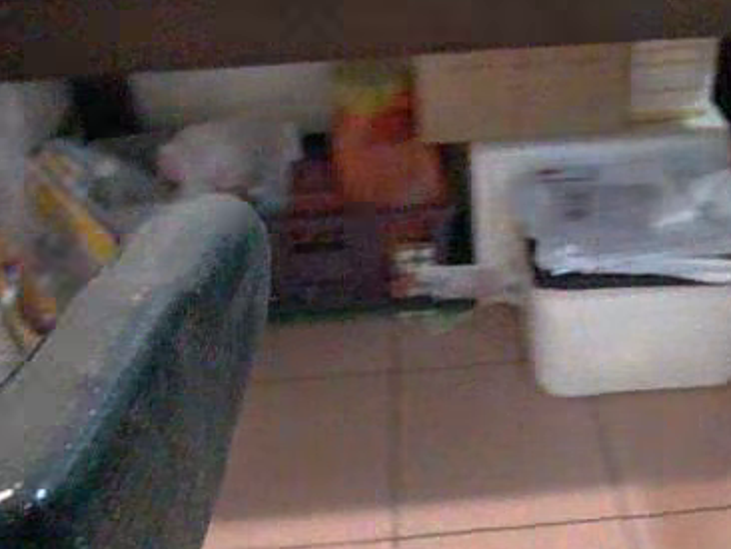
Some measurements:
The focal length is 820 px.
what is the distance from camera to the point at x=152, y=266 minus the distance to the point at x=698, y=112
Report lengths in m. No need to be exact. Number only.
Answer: -1.05
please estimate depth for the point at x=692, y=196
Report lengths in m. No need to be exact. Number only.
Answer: 1.01
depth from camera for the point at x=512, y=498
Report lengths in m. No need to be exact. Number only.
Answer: 1.01
